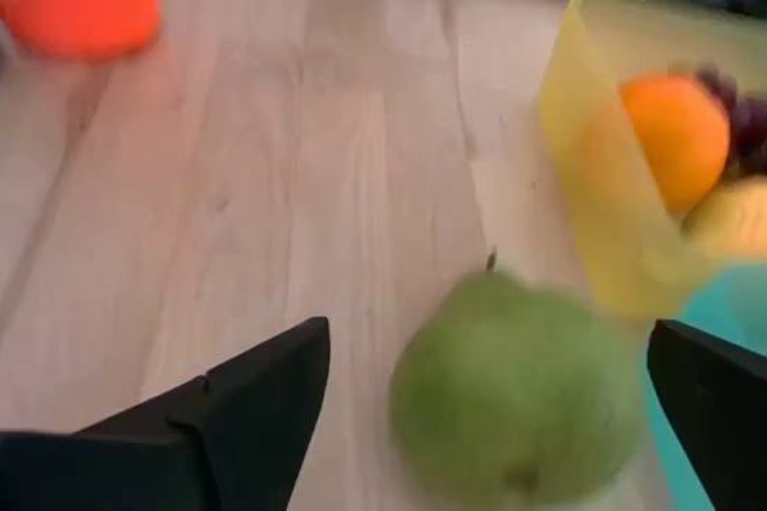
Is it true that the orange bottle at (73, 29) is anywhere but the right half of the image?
Yes
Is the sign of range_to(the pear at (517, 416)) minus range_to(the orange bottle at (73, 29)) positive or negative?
Negative
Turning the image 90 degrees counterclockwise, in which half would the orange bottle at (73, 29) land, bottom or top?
Bottom
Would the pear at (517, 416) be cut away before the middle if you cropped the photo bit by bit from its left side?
No
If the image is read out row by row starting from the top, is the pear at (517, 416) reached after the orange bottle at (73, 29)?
Yes
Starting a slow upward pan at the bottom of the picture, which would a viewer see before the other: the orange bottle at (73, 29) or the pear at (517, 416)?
The pear
